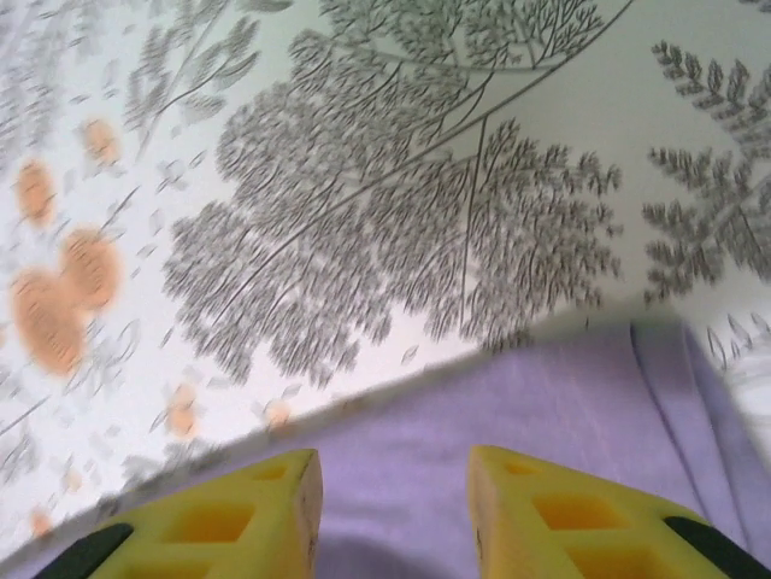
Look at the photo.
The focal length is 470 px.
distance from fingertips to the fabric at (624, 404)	0.061 metres.
